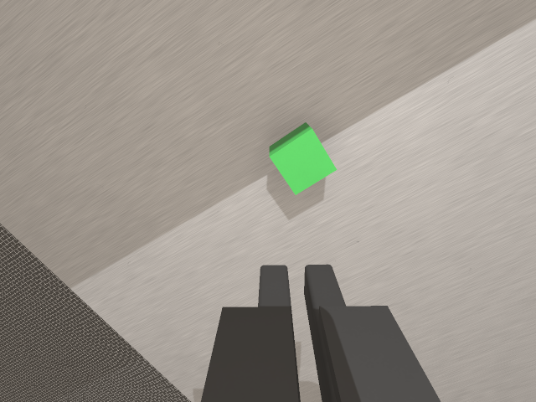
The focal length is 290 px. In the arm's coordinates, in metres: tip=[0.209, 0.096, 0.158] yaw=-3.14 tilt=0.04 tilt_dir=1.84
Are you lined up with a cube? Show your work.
Cube: at (301, 158)
Going straight down, the gripper lands at: (282, 190)
Gap right in the picture: about 0.010 m
Gap up in the picture: about 0.034 m
Picture right, in the arm's axes = (cos(yaw), sin(yaw)) = (cos(-3.14), sin(-3.14)) = (-1.000, -0.002)
Picture up, in the arm's axes = (-sin(yaw), cos(yaw)) = (0.002, -1.000)
Move = gap right * picture right + gap up * picture up = 0.010 * (-1.000, -0.002) + 0.034 * (0.002, -1.000) = (-0.010, -0.034) m
New position = tip + move = (0.209, 0.096) + (-0.010, -0.034) = (0.199, 0.062) m
Length of the move = sqrt((-0.010)^2 + (-0.034)^2) = 0.035 m
Lined up (within 0.02 m)? 0.035 >= 0.02, so no
